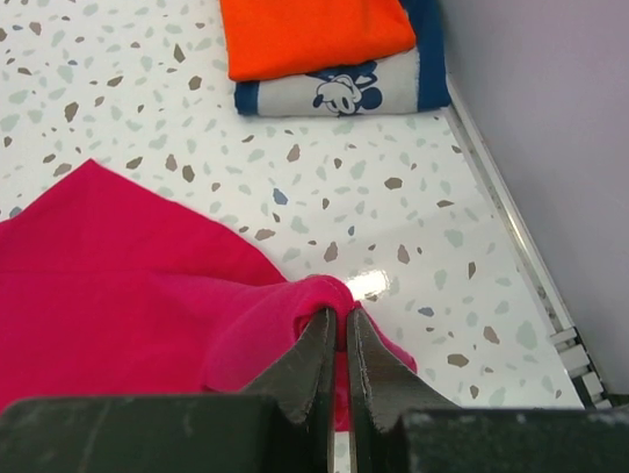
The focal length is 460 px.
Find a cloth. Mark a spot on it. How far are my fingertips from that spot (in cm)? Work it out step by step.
Where the fingertips would meet: at (341, 319), depth ≈ 14.9 cm
Cloth: at (286, 24), depth ≈ 47.1 cm
Ahead = object depth - fingertip depth = 47.1 - 14.9 = 32.2 cm
Right of the fingertips ≈ -6.1 cm
Down from the fingertips ≈ -26.6 cm
Total distance = √(ahead² + right² + down²) = √(32.2² + (-6.1)² + (-26.6)²) = 42.2 cm
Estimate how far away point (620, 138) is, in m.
0.360
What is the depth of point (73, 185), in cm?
47.5
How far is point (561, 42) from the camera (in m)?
0.383
